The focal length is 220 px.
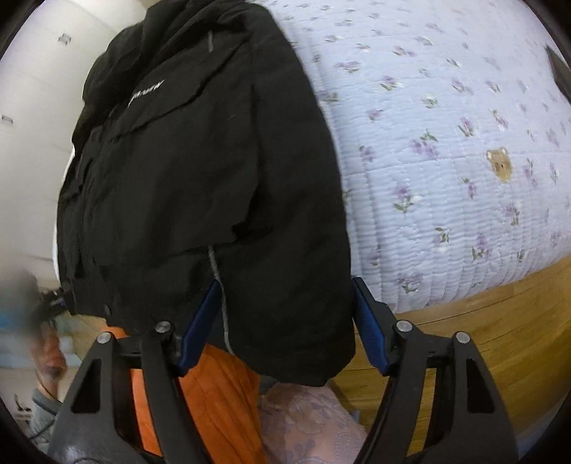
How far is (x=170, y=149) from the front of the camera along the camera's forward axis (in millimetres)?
116

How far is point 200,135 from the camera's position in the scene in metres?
0.11

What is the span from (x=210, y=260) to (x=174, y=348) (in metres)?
0.06

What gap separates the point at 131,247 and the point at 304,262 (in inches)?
4.43

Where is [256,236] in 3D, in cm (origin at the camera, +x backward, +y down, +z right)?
(-10.9, 0.3, -1.4)

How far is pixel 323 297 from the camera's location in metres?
0.10

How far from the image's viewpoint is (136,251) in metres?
0.12

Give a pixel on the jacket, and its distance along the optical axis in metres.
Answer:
(200, 171), 0.113 metres

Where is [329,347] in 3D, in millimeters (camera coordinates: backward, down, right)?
(-109, 65, 25)

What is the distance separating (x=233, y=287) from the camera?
111 mm

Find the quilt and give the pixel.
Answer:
[464,143]

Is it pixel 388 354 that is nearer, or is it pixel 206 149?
pixel 388 354

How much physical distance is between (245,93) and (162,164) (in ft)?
0.22

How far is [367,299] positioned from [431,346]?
1.55 inches

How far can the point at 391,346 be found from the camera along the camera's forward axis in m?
0.06

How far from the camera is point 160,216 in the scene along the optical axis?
0.12 metres

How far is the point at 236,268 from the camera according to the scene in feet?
0.36

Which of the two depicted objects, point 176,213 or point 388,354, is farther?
point 176,213

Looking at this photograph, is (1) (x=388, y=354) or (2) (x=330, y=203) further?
(2) (x=330, y=203)

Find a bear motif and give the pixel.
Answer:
[500, 164]
